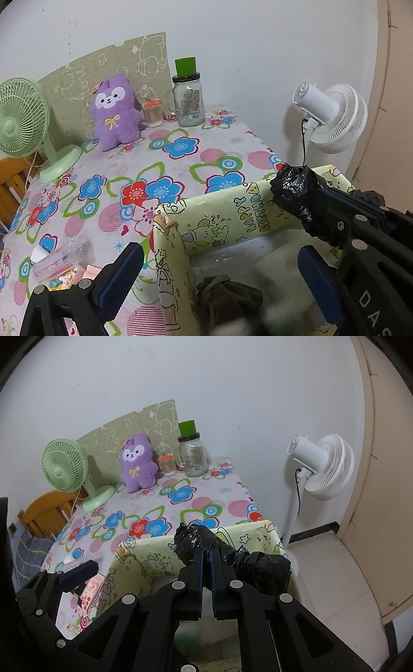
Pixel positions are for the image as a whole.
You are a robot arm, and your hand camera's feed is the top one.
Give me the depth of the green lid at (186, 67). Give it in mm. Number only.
425
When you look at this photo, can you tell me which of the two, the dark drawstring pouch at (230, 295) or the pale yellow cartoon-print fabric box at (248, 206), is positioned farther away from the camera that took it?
pale yellow cartoon-print fabric box
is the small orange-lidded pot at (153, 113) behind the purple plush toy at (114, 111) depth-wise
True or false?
True
